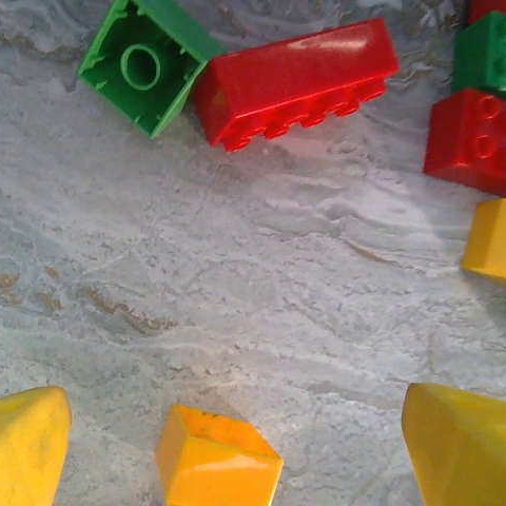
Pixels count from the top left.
Does nudging the glossy red plastic brick at column 297, row 77 on its left side, as the camera sees it, move it farther or closer, relative to the small orange plastic brick at column 218, row 460? Answer in JSON. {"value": "farther"}
If the glossy red plastic brick at column 297, row 77 and the small orange plastic brick at column 218, row 460 traded places in a tray, with the small orange plastic brick at column 218, row 460 moving to where the glossy red plastic brick at column 297, row 77 is, which way in the image would the small orange plastic brick at column 218, row 460 move, right or left? Answer in JSON. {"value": "right"}
